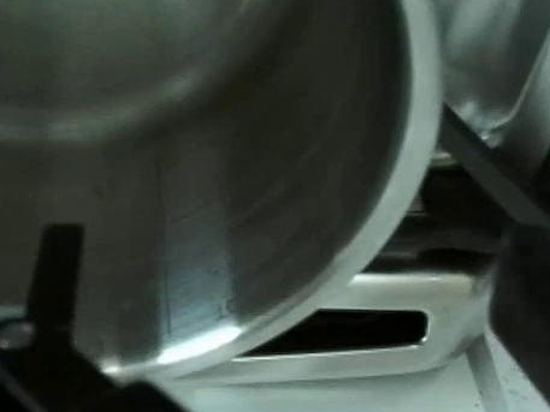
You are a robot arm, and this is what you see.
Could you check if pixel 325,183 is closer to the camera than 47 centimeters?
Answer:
yes
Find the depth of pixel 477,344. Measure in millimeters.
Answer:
Close to 422 millimeters.
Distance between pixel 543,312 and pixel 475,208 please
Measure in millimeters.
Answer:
They're about 222 millimeters apart.
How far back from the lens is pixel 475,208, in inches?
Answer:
Maybe 14.7 inches.
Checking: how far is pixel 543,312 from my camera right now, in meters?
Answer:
I'd estimate 0.154 meters.
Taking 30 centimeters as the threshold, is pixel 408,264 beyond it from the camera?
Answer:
yes
